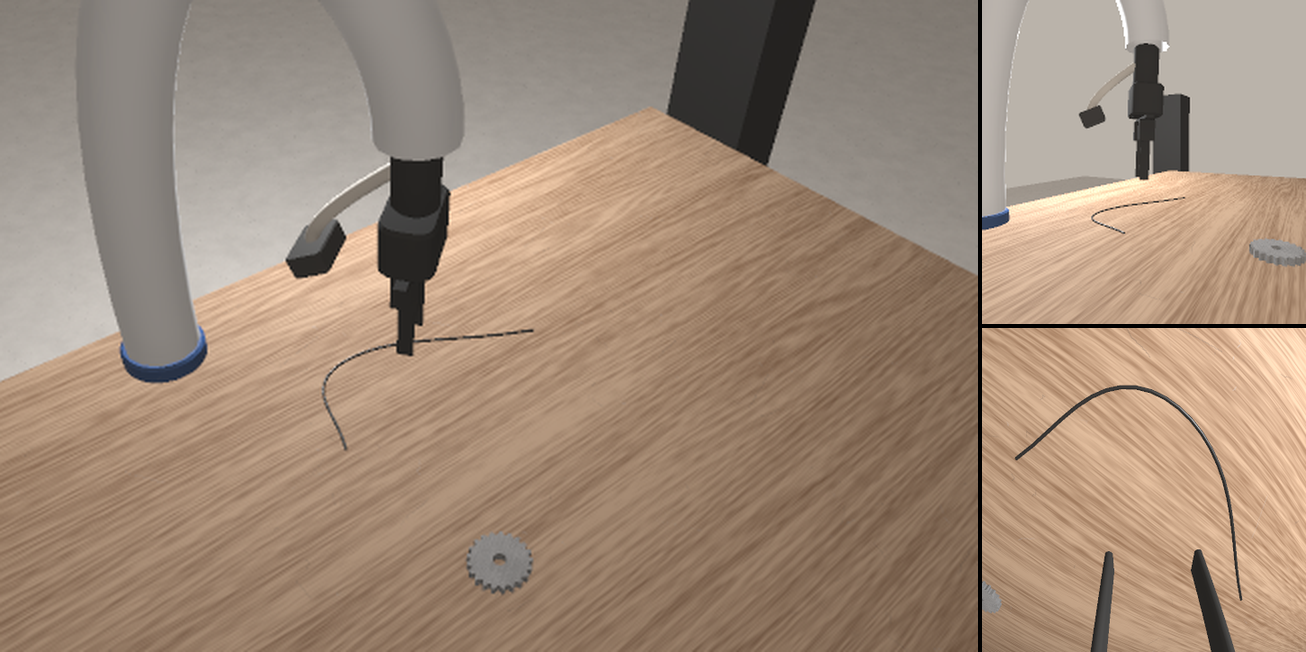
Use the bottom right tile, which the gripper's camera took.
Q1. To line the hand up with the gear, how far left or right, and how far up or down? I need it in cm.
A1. left by 19.0 centimeters, then down by 11.6 centimeters

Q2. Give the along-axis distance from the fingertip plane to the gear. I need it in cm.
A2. around 5.3 centimeters

